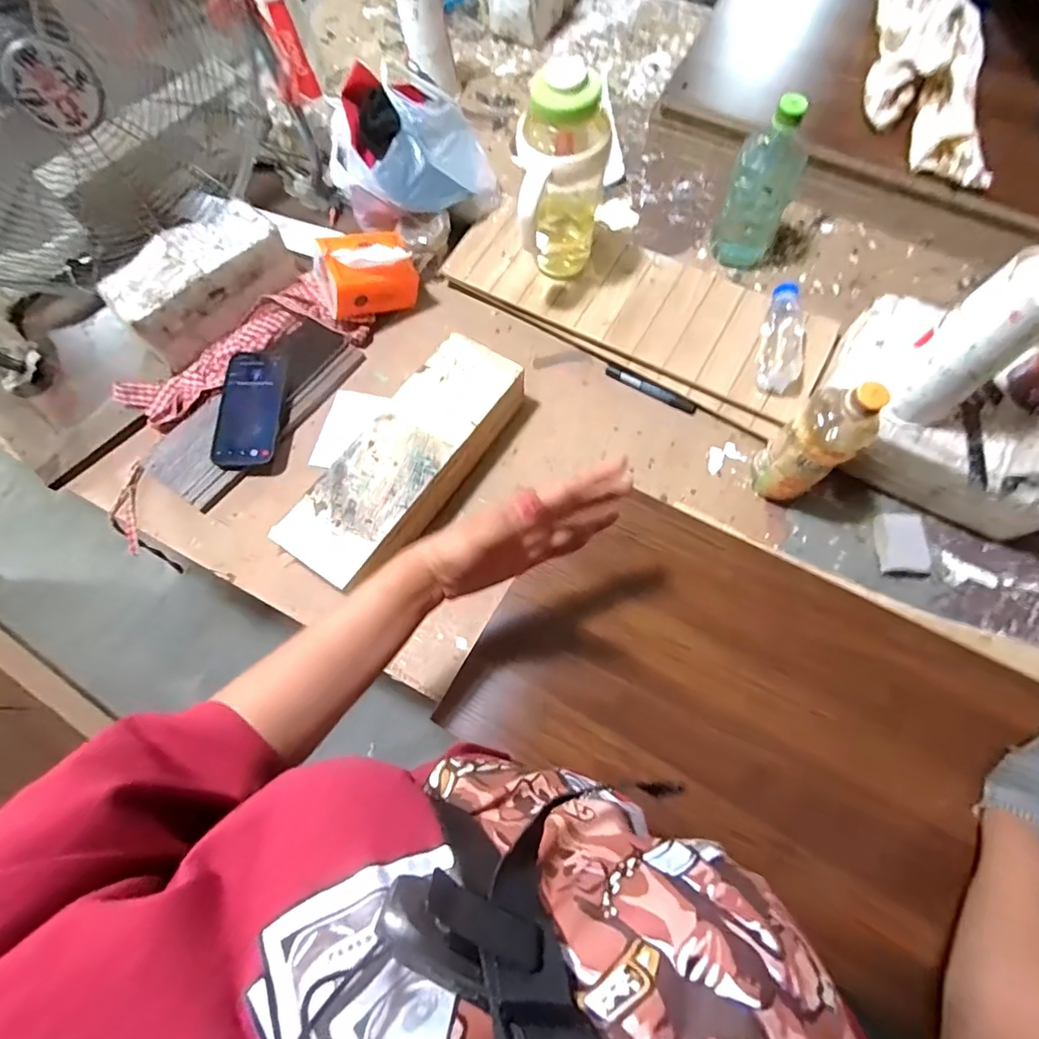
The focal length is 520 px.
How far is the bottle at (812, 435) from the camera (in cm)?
55.6
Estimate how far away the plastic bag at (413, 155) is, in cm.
73.4
